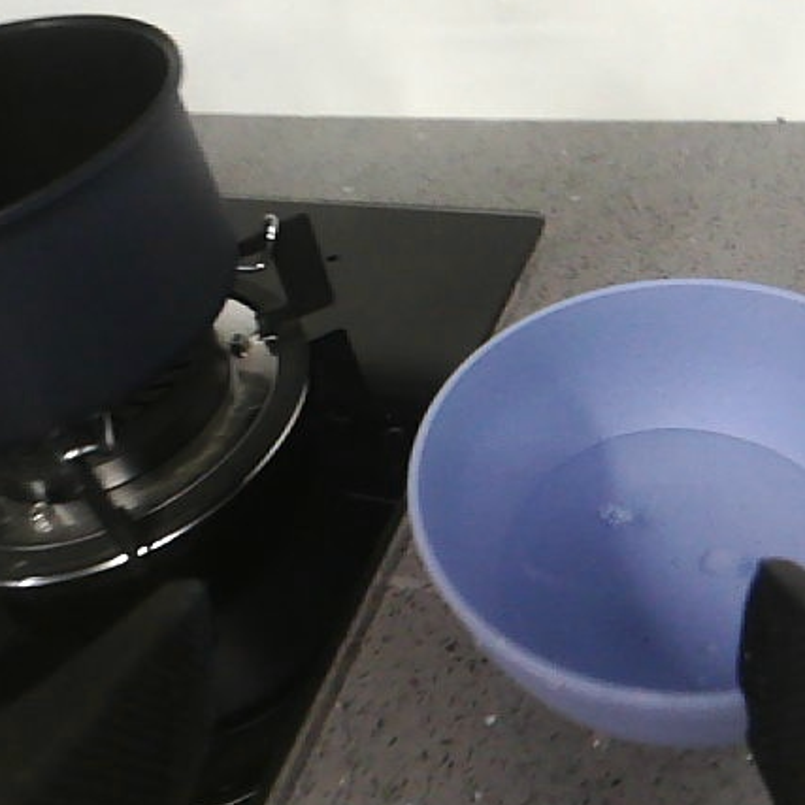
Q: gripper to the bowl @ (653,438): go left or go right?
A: right
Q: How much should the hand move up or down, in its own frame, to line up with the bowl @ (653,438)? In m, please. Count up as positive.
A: -0.062
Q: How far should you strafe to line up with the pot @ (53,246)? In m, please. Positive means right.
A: -0.123
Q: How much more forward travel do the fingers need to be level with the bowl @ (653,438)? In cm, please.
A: 20.1
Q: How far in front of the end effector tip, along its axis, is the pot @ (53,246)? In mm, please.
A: 172
